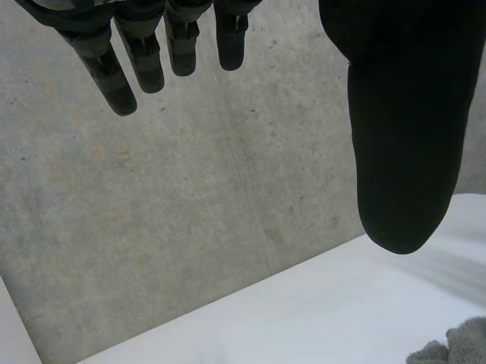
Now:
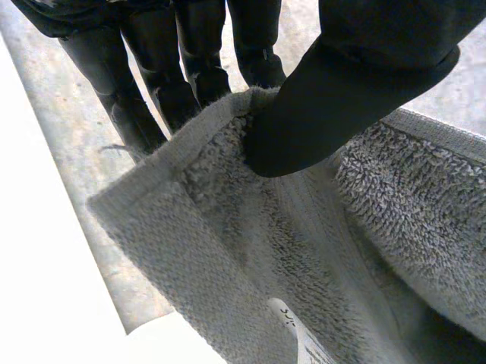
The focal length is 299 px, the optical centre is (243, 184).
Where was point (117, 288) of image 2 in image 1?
[39, 332]
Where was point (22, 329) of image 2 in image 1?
out of view
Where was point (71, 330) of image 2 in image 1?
out of view
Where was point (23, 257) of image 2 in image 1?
out of view
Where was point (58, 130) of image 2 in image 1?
out of view
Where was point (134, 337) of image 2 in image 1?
out of view
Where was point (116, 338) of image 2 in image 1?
out of view
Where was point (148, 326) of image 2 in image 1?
out of view
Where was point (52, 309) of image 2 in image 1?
out of view
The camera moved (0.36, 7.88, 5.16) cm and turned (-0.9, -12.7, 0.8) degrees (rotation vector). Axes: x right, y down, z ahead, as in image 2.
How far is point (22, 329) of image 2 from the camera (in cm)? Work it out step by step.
Same point in image 1: out of view, so can't triangulate
Depth ≈ 57.7 cm
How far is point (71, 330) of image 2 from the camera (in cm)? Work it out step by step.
Same point in image 1: out of view, so can't triangulate
Depth ≈ 60.8 cm
